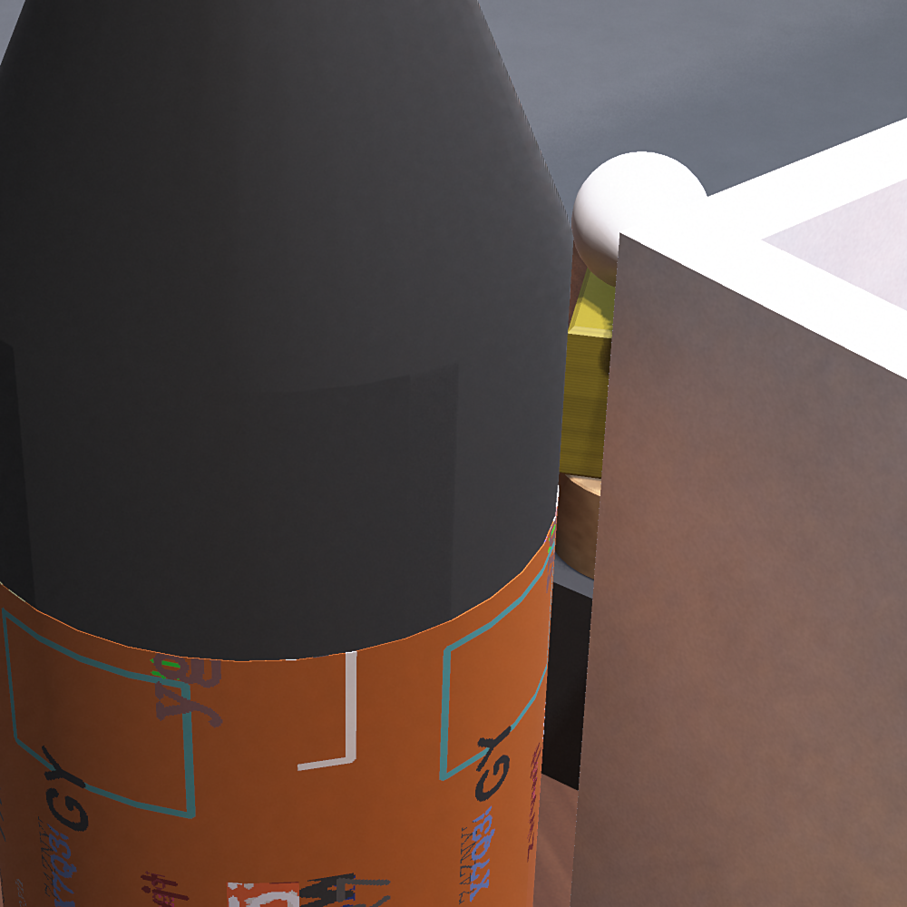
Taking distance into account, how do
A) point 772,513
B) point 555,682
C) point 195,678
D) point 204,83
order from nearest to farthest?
point 204,83 < point 195,678 < point 772,513 < point 555,682

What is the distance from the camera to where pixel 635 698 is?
1.139ft

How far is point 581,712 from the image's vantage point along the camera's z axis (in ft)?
1.52

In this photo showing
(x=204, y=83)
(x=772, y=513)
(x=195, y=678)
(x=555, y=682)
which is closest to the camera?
(x=204, y=83)

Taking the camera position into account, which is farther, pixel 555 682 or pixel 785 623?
pixel 555 682

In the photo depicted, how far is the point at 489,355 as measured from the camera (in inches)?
10.09

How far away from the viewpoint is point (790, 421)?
11.84 inches

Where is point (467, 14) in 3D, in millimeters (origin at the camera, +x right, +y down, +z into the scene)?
(2, -49, 256)

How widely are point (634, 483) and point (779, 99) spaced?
2219 mm

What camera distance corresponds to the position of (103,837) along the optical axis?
0.28 m

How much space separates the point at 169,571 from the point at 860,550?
0.09 metres

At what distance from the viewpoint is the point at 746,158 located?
2.36 meters

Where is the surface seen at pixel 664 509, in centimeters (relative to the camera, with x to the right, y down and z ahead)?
(3.0, 0.8, 32.6)

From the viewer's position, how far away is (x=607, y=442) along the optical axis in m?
0.33

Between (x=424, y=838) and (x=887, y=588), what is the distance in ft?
0.22

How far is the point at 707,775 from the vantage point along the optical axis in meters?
0.34

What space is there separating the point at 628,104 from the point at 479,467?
2243mm

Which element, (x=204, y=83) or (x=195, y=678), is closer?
(x=204, y=83)

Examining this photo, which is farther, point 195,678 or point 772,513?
point 772,513

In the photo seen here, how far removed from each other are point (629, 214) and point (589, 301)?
2.2cm

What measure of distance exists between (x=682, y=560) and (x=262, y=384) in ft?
0.33

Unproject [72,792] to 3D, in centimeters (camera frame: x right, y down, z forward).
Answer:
(-4.7, 4.2, 28.4)

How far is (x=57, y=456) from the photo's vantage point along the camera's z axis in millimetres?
256
